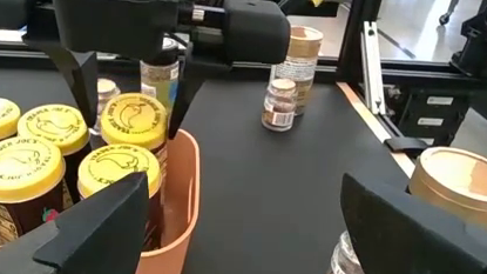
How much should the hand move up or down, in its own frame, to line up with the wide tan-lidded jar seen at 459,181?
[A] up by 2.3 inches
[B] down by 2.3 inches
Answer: B
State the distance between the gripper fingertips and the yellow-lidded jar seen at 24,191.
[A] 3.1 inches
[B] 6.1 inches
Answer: B
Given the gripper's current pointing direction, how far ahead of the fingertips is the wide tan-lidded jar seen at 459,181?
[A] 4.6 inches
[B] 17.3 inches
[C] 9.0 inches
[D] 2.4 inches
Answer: A
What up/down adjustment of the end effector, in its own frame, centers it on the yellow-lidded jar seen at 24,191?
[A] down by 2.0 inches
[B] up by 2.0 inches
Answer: A
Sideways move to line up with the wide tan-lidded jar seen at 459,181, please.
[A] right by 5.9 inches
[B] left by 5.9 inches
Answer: A
